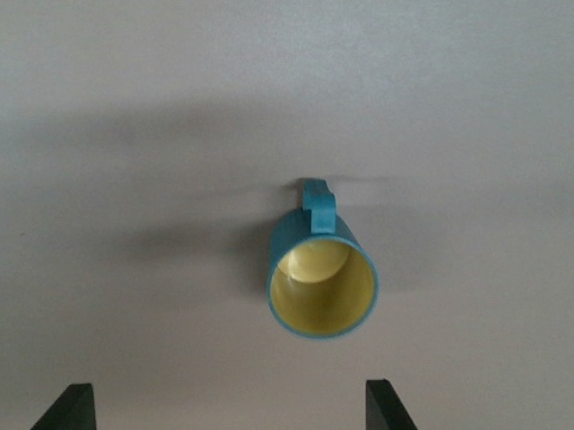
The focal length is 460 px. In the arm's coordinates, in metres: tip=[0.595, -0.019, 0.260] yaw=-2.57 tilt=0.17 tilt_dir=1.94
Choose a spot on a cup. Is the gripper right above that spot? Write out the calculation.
Cup: at (322, 278)
Going straight down, the gripper lands at: (257, 205)
Error right in the image ≈ 0.059 m
Error up in the image ≈ -0.069 m
Image right, in the arm's axes = (cos(yaw), sin(yaw)) = (cos(-2.57), sin(-2.57)) = (-0.841, -0.541)
Image up, in the arm's axes = (-sin(yaw), cos(yaw)) = (0.541, -0.841)
Move = error right × image right + error up × image up = 0.059 × (-0.841, -0.541) + (-0.069) × (0.541, -0.841) = (-0.087, 0.026) m
New position = tip + move = (0.595, -0.019) + (-0.087, 0.026) = (0.508, 0.007) m
Distance to move = √((-0.087)² + 0.026²) = 0.091 m
Lined up (within 0.02 m)? 0.091 ≥ 0.02, so no
